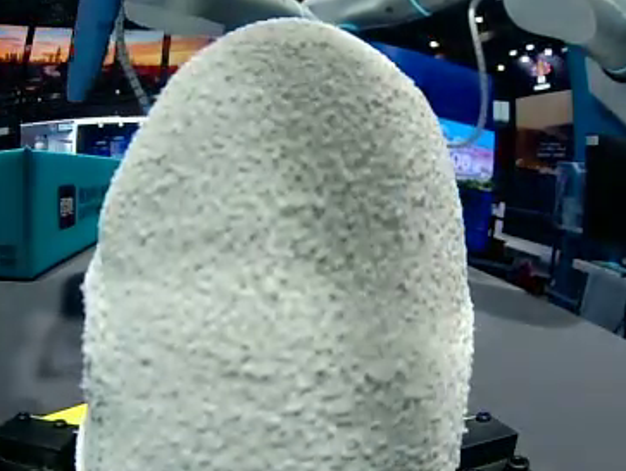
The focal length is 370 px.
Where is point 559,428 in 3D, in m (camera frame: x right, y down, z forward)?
(0.140, 0.100, 0.146)

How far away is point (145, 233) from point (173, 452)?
3.4cm

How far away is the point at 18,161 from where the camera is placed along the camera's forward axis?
275mm

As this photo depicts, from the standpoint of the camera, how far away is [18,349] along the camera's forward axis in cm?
17.0

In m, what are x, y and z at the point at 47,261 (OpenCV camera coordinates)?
(-0.299, 0.023, 0.335)

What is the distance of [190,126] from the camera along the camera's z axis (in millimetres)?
57

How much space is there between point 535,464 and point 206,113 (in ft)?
0.610

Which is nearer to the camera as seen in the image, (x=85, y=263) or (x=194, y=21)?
(x=194, y=21)

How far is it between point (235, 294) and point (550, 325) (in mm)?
375

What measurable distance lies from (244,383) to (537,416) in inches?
7.75

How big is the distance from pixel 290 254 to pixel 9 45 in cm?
639.1

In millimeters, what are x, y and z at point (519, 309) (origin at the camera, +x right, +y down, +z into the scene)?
(234, 76, 356)

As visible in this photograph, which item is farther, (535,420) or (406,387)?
(535,420)

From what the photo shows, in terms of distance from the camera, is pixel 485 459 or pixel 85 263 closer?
pixel 485 459

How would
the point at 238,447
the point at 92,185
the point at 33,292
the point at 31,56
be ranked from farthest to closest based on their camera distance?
the point at 31,56 → the point at 92,185 → the point at 33,292 → the point at 238,447

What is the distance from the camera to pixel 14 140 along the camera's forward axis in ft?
12.776

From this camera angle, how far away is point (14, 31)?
350.4cm

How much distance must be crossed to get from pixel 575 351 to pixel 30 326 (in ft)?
1.466

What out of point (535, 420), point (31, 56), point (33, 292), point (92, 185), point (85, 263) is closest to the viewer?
point (535, 420)

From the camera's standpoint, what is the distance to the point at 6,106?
372.0 cm

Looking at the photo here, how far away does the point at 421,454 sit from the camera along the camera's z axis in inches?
1.95

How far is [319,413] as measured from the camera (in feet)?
0.153

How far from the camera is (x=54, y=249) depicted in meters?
0.355
